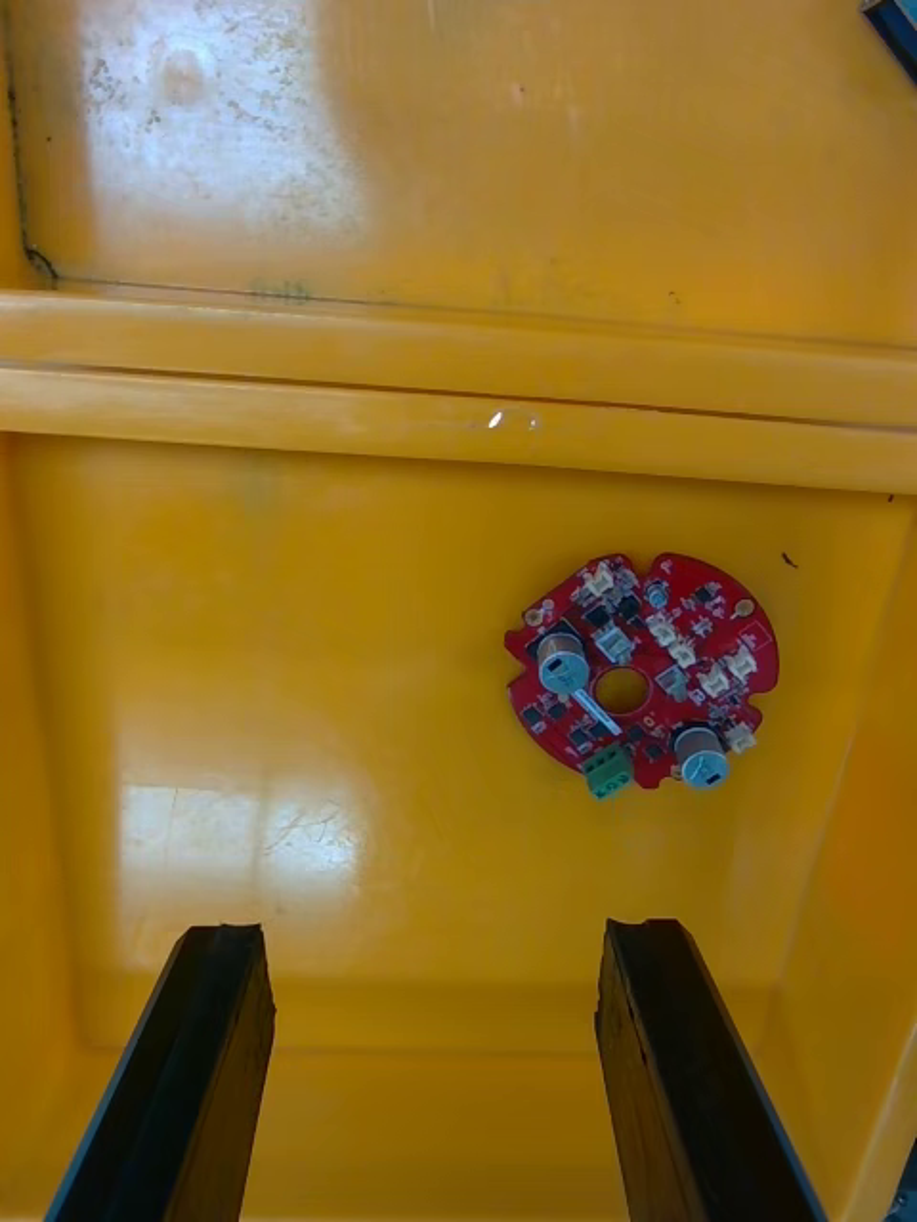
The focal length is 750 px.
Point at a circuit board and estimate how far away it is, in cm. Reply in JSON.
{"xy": [696, 642], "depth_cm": 25.2}
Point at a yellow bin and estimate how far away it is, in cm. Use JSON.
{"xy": [291, 388], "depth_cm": 17.1}
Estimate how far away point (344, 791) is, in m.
0.283
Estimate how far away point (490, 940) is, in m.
0.310
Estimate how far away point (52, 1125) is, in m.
0.292
